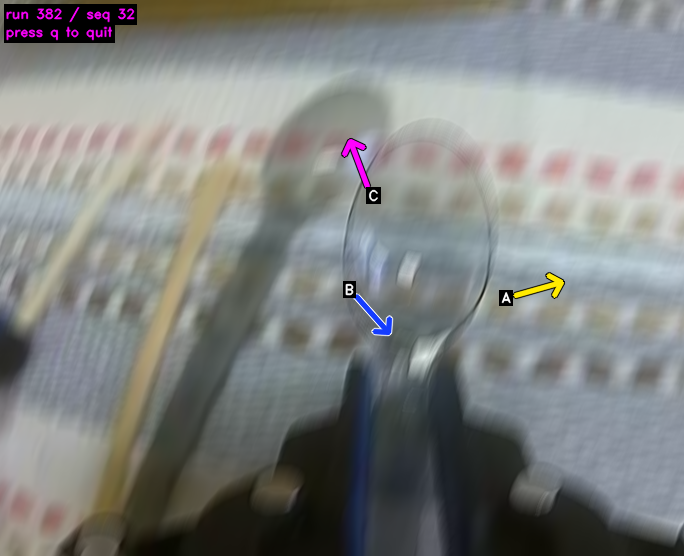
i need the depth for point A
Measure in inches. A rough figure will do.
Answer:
From the viewpoint of this photo, point A is 6 inches away.
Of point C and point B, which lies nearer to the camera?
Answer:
Comparing how far point C and point B are from the camera, the nearer is point B.
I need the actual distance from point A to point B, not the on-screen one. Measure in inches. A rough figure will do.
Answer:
From point A to point B it is 2 inches.
